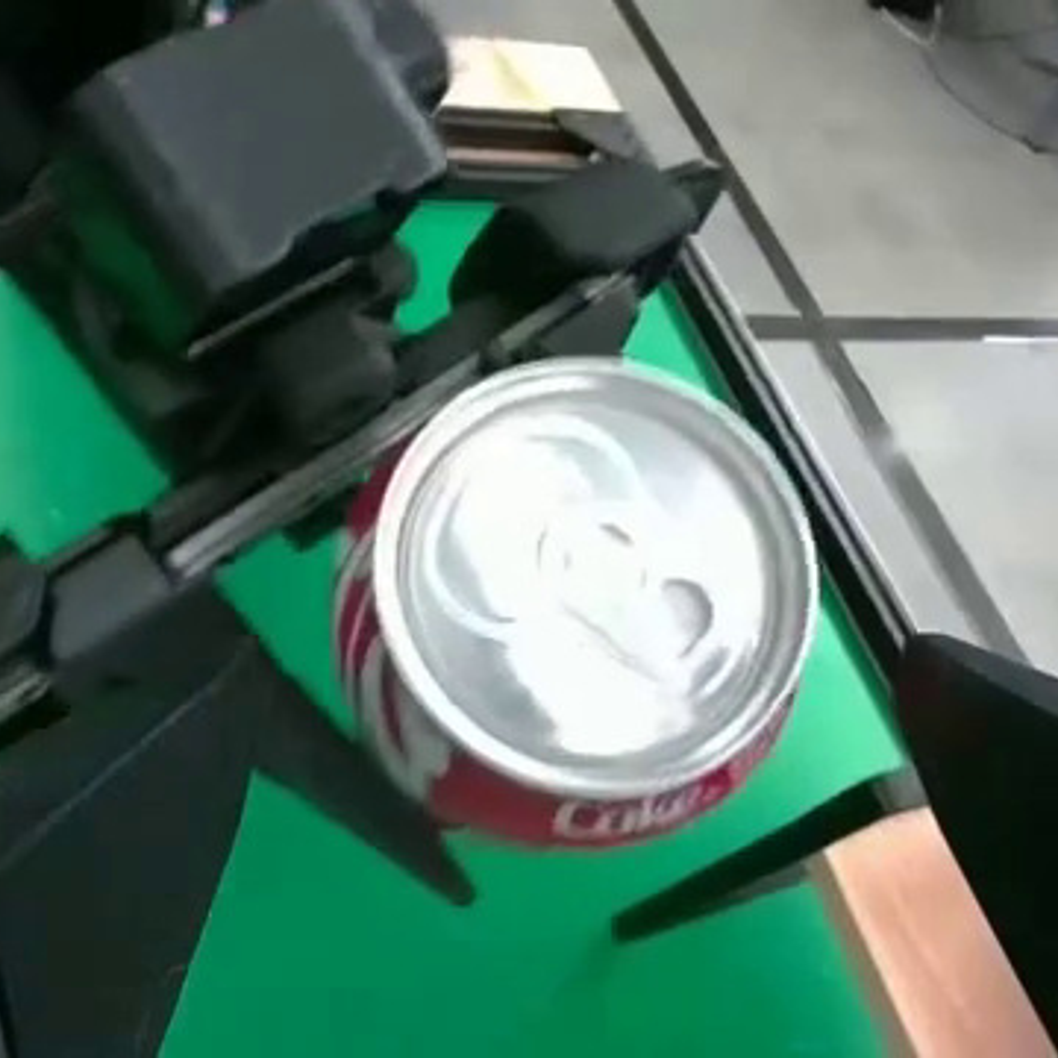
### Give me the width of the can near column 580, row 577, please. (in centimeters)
6.0 centimeters

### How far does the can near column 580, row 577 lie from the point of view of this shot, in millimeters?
117 millimeters

